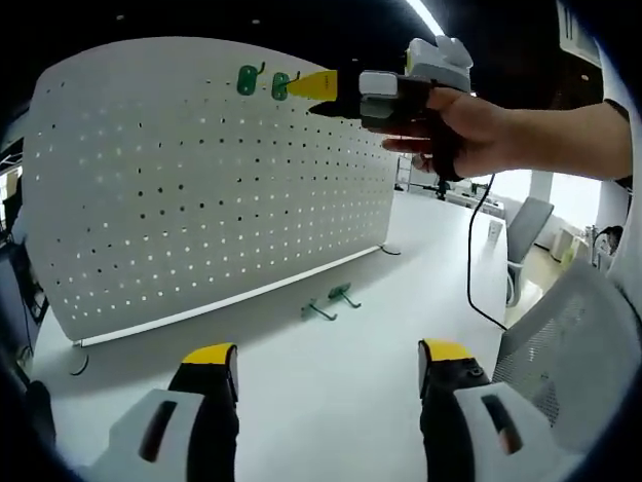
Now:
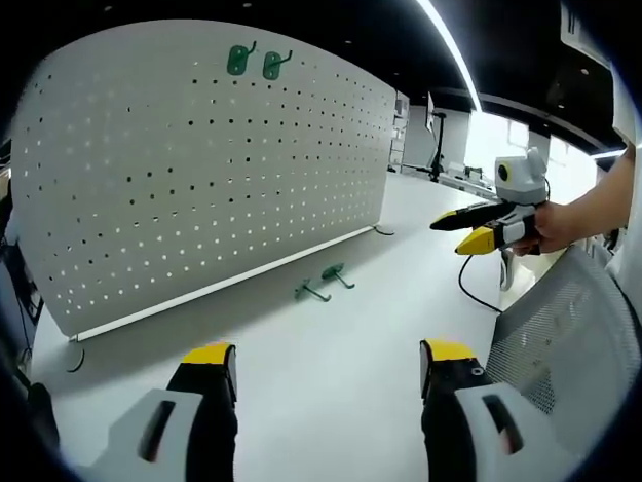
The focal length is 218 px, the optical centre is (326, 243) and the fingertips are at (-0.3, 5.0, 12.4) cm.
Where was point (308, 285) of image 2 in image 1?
[314, 304]
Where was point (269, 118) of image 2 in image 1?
[278, 139]
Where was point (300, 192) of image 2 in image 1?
[308, 212]
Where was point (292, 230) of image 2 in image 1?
[299, 250]
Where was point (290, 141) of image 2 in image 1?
[298, 161]
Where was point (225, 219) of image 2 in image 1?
[234, 237]
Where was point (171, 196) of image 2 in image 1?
[181, 213]
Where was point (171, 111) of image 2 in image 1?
[181, 128]
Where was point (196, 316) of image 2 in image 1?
[203, 330]
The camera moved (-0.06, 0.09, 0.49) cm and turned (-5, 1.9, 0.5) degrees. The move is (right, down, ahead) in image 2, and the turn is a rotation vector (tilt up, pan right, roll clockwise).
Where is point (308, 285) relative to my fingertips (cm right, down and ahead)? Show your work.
Same point in image 1: (314, 304)
Lens distortion: small
Without the rotation = (314, 304) rotated by (5, -1.9, -0.5) degrees = (307, 284)
Shift in x = 307 - 308 = -1 px, too small to triangulate
Estimated depth ≈ 32.8 cm
Right of the camera = (x - centre x) · depth / focal length = (308 - 326) · 32.8 / 218 = -2.7 cm
Down from the camera = (y - centre y) · depth / focal length = (285 - 243) · 32.8 / 218 = 6.3 cm
From the fingertips = (right, down, depth) - fingertips = (-2.7, 6.3, 32.8) - (-0.3, 5.0, 12.4) = (-2.4, 1.3, 20.4) cm
Between the fingers? no
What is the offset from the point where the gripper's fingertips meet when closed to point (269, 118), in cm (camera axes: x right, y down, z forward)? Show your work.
Same point in image 1: (278, 139)
Lens distortion: too large to triangulate
Estimated depth ≈ 25.1 cm
Right of the camera ≈ -7.6 cm
Down from the camera ≈ -16.8 cm
From the fingertips = (right, down, depth) - fingertips = (-7.6, -16.8, 25.1) - (-0.3, 5.0, 12.4) = (-7.3, -21.8, 12.7) cm
Between the fingers? no
